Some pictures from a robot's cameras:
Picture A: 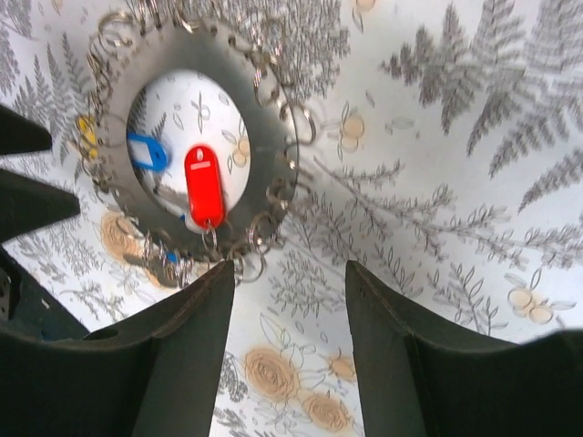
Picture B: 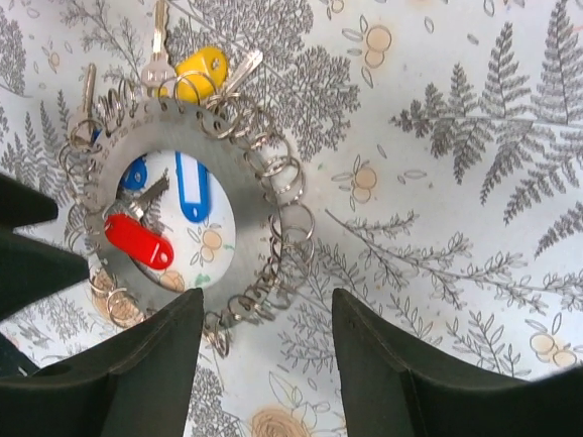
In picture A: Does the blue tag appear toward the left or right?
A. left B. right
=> A. left
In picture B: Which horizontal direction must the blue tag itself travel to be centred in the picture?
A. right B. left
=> A. right
